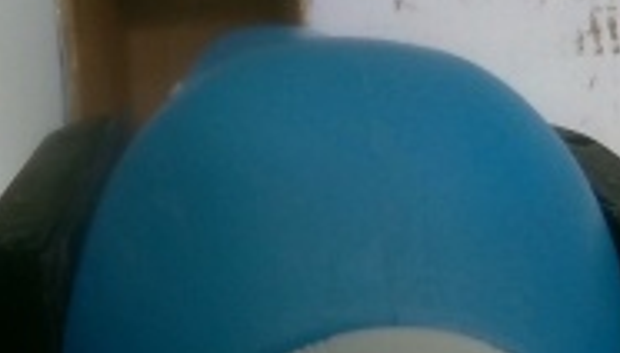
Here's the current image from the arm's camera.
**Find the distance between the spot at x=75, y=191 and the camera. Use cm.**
The spot at x=75, y=191 is at a depth of 8 centimeters.

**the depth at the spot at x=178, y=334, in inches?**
From the viewpoint of this photo, the spot at x=178, y=334 is 3 inches away.

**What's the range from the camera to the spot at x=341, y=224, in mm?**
From the viewpoint of this photo, the spot at x=341, y=224 is 69 millimeters away.

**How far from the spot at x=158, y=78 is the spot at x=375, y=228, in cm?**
The real-world distance between the spot at x=375, y=228 and the spot at x=158, y=78 is approximately 39 centimeters.

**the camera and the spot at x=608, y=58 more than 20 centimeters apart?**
Yes.

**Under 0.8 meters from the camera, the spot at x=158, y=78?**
Yes.

